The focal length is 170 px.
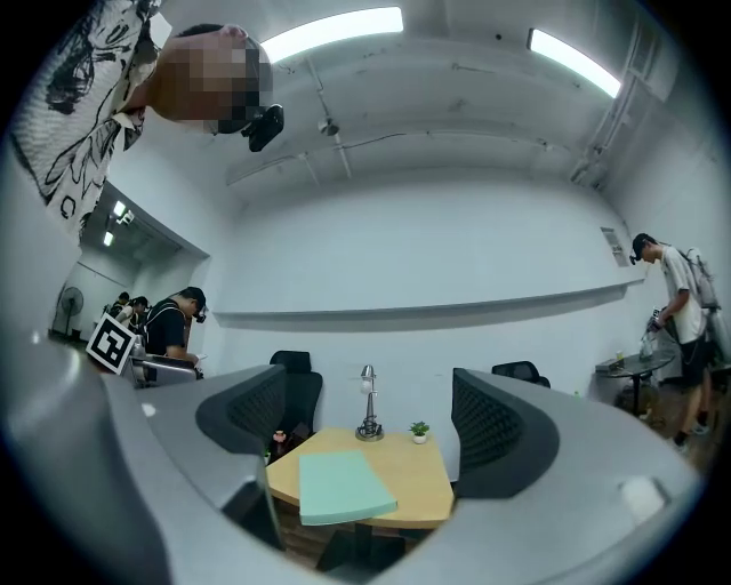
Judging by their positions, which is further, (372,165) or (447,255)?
(372,165)

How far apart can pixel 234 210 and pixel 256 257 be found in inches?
41.67

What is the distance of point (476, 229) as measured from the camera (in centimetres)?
130.5

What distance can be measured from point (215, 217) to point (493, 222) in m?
3.094

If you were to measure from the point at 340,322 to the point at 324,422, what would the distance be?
2.693 ft

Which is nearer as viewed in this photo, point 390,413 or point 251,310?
point 390,413

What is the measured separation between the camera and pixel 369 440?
26.09 inches

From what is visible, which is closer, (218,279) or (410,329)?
(410,329)

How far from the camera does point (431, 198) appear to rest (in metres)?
1.517

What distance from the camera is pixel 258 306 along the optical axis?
1458 millimetres

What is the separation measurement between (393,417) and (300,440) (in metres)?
0.652

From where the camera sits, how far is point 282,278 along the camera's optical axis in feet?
4.970

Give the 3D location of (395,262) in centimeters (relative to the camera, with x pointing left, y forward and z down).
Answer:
(-24.0, 134.3, -19.1)

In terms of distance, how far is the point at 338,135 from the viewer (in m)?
1.385

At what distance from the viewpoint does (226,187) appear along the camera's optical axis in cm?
180.6

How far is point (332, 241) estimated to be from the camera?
5.068ft

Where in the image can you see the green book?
(340, 486)

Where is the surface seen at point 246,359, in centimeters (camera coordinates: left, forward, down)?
(119.6, 145.4, 73.3)
